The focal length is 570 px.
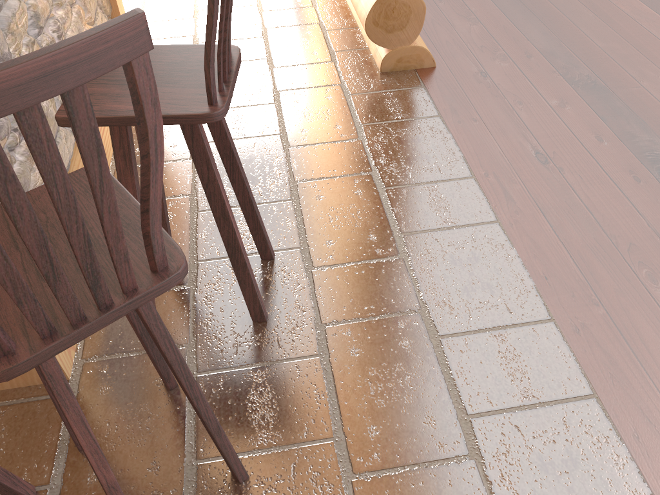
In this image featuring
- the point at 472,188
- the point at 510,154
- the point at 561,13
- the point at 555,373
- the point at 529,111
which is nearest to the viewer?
the point at 555,373

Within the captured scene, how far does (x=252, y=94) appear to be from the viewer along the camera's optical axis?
313 cm

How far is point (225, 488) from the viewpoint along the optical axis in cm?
160

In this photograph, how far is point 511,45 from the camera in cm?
346

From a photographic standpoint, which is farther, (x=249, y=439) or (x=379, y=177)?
(x=379, y=177)

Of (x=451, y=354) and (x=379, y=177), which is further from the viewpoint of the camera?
(x=379, y=177)

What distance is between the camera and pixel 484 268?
2.17m

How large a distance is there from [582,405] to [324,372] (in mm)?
804

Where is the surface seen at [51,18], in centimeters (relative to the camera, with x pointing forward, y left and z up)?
(239, 116, 96)

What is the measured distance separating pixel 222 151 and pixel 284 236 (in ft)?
1.92

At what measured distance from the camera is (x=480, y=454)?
5.42 ft

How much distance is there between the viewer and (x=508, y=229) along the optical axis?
2316 mm

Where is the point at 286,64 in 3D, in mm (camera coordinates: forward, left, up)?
(3366, 256, 1076)

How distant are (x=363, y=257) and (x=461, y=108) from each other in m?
1.20

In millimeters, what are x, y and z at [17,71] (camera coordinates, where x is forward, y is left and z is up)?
(610, 334, 187)

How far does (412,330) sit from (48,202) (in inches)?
48.6

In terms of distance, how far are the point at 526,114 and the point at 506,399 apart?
1683 mm

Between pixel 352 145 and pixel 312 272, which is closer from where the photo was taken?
pixel 312 272

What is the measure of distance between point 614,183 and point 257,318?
5.47 ft

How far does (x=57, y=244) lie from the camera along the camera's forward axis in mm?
1085

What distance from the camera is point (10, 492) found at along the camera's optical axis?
58.2 inches

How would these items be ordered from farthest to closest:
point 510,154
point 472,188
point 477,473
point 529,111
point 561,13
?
point 561,13 > point 529,111 > point 510,154 > point 472,188 > point 477,473

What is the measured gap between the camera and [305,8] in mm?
3933
